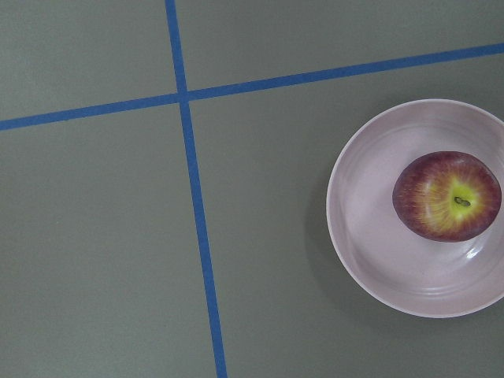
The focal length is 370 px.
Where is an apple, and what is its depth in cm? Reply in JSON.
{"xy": [446, 193], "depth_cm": 29.2}
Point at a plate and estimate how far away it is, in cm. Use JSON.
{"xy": [424, 277], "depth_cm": 35.5}
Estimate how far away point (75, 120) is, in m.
0.379
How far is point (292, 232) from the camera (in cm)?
36.7
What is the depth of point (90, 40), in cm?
38.1
